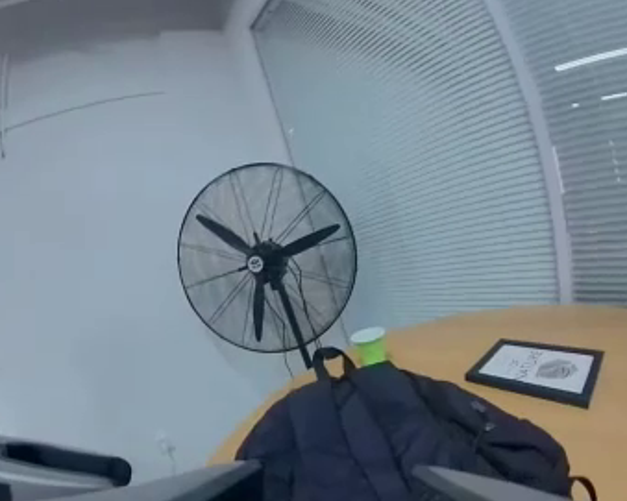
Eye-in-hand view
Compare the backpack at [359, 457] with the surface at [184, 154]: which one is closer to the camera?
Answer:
backpack at [359, 457]
